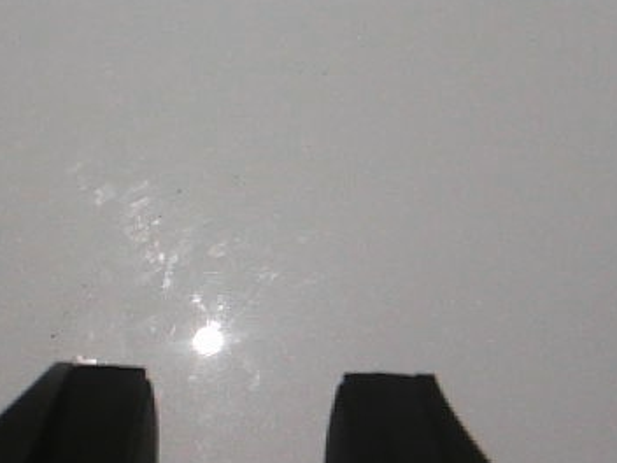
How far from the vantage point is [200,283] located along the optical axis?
1.319 ft

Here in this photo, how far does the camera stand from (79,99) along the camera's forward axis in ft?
1.580

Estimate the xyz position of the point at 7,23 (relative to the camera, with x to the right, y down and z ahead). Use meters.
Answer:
(-0.186, -0.129, 0.524)

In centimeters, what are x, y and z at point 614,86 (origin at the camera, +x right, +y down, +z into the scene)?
(16.2, -7.7, 47.4)

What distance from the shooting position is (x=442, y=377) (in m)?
0.370

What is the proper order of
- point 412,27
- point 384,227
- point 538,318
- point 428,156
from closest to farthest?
1. point 538,318
2. point 384,227
3. point 428,156
4. point 412,27

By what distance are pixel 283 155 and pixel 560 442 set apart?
195 mm

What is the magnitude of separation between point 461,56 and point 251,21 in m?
0.126

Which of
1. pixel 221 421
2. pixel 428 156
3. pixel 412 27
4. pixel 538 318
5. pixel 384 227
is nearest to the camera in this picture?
pixel 221 421

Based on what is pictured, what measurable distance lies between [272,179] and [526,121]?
13.7 centimetres

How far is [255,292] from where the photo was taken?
0.398 metres

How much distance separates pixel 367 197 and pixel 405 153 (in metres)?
0.036

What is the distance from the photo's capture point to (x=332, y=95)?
477 mm

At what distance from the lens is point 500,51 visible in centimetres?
49.4

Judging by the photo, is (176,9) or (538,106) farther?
(176,9)

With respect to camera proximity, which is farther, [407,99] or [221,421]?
[407,99]

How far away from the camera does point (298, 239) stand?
16.39 inches

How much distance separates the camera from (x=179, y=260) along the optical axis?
0.411m

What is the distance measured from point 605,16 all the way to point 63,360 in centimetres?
35.6

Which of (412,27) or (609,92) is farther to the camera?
(412,27)

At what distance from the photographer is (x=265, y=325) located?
38.7 centimetres

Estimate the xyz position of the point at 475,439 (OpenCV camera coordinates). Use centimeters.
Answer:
(6.7, 8.3, 35.2)

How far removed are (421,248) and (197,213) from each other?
0.112m
